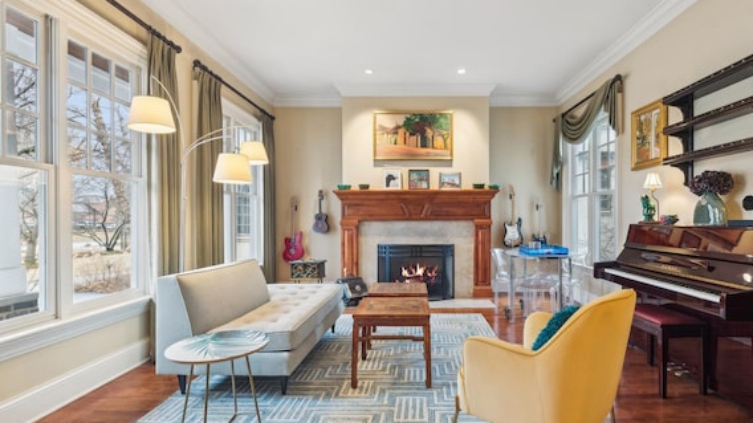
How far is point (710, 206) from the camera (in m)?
2.813
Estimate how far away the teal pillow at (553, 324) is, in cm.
175.3
